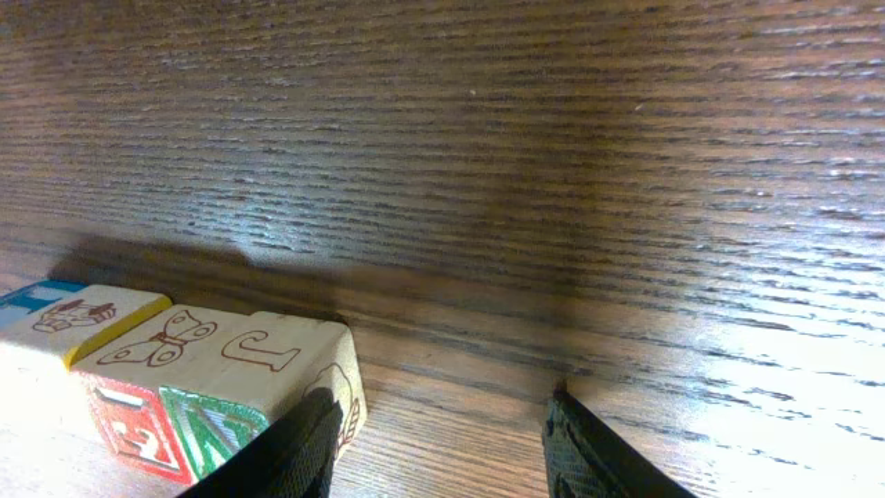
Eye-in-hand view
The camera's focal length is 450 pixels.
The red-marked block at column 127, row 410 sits 10 centimetres from the camera.
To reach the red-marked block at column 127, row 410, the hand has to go left.
